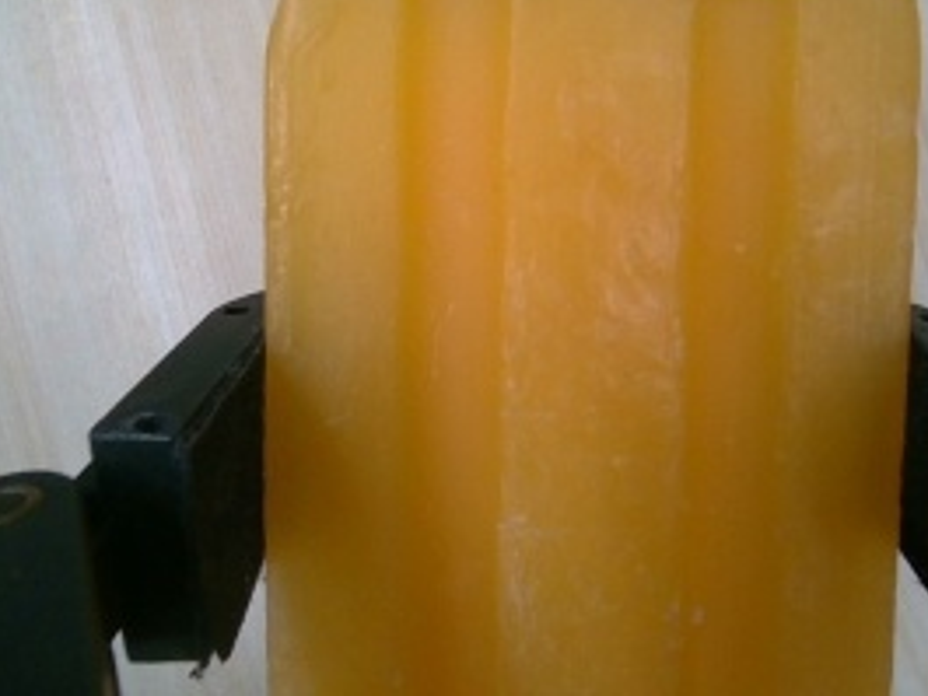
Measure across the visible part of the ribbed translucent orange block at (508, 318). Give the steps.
True size ≈ 6.5 cm
Edge pixels: (267, 318), (908, 318)
Size in the image = 908 − 267 = 641 px
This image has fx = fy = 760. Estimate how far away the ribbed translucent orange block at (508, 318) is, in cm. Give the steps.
Distance from the camera = focal length × true size ÷ size in the image = 760 × 6.5 ÷ 641 = 7.7 cm
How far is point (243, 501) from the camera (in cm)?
7.6
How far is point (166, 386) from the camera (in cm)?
7.3
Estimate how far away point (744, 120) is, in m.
0.075
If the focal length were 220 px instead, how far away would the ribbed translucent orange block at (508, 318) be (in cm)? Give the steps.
Distance from the camera = focal length × true size ÷ size in the image = 220 × 6.5 ÷ 641 = 2.2 cm
